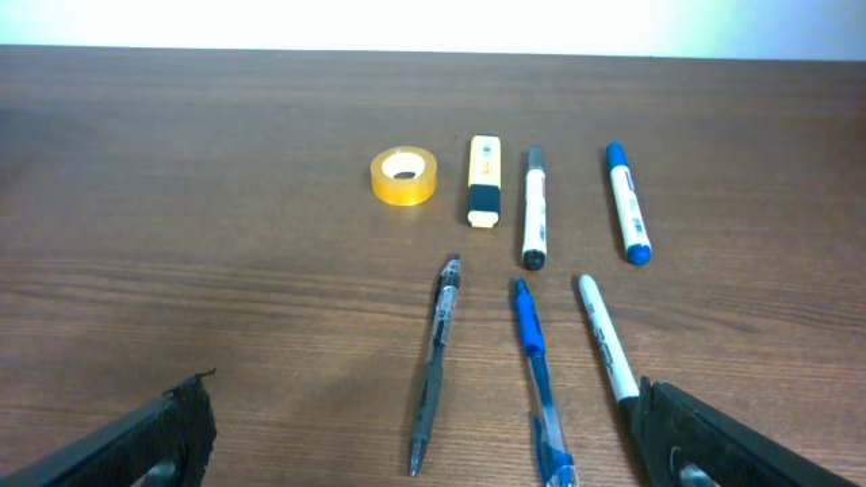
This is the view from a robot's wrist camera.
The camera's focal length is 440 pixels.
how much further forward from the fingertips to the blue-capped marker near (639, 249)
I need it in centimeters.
About 19.7 cm.
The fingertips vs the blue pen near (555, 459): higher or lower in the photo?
In the photo, the fingertips appear higher than the blue pen near (555, 459).
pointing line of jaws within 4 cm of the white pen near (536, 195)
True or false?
False.
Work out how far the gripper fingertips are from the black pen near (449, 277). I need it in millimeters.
Approximately 189 mm.
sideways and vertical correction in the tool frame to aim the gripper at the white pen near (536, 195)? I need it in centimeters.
In the tool frame, pointing the fingers straight at the white pen near (536, 195) calls for a shift of 7.9 cm to the right and 3.5 cm down.
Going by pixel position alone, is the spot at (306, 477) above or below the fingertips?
The spot at (306, 477) appears below the fingertips in the camera image.
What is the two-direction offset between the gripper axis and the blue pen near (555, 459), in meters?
To center the blue pen near (555, 459) on the tool axis, the gripper moves 0.059 m to the right and 0.106 m down.
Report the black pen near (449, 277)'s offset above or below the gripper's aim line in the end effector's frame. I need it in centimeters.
The TCP, moving up or down in the gripper's frame to center on the black pen near (449, 277), needs to go 6.7 cm down.
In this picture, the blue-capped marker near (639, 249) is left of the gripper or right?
Hmm, right.
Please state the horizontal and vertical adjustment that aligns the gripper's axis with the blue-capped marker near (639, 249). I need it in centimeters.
You'd move 14.1 cm to the right and 5.7 cm down.
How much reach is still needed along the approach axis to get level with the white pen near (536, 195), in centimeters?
Something like 24.5 cm.
